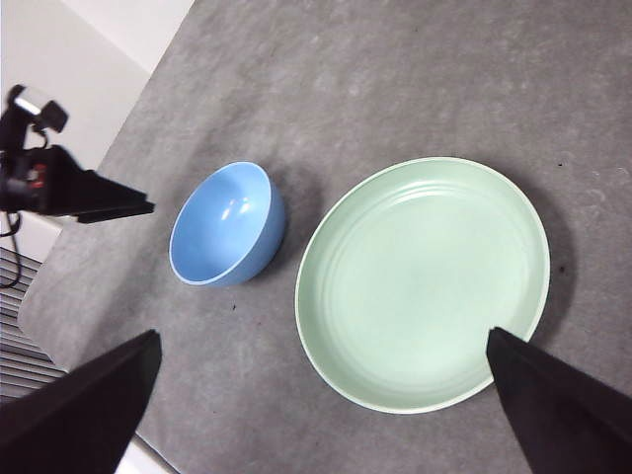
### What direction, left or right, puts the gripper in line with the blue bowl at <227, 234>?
Left

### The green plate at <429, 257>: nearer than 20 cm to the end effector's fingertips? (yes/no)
No

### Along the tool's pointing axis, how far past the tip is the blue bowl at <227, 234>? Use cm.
35.8 cm

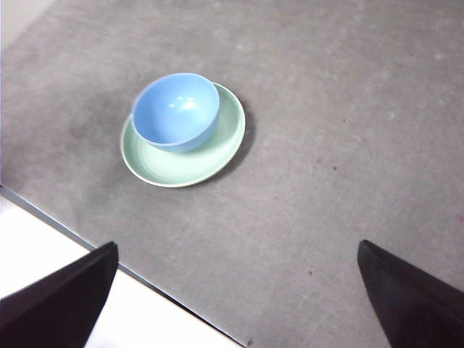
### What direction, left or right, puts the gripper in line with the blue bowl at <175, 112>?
Left

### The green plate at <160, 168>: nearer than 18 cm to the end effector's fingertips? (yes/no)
No

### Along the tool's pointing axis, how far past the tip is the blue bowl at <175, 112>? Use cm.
42.3 cm

